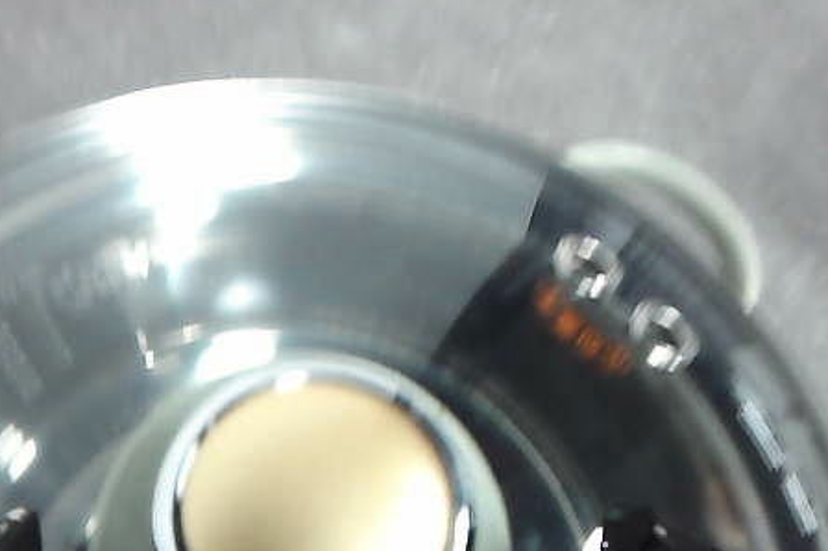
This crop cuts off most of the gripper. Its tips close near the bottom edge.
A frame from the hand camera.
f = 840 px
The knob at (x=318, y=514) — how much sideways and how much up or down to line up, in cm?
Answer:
left by 0.1 centimeters and up by 1.1 centimeters
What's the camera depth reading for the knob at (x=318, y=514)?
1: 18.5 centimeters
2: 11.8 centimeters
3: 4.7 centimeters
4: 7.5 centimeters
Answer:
2
